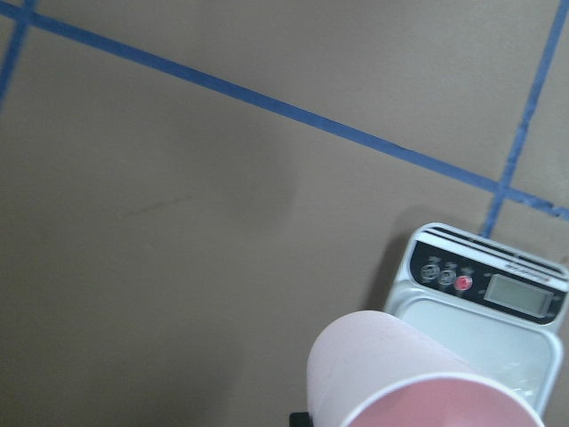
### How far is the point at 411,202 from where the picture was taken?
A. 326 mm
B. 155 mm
A.

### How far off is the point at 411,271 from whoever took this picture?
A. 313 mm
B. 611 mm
A.

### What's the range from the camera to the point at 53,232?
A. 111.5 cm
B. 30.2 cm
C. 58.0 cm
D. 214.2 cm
B.

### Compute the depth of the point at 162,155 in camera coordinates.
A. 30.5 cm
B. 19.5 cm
A.

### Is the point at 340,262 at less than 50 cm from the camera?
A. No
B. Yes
B.

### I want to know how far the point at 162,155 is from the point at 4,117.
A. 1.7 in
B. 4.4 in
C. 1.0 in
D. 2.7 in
B.

